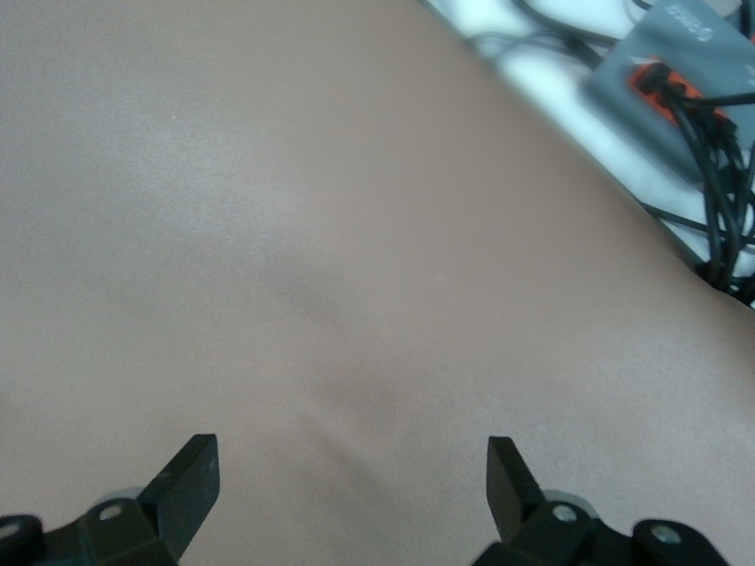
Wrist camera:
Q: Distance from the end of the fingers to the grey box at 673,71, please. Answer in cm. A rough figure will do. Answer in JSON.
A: {"value_cm": 26}
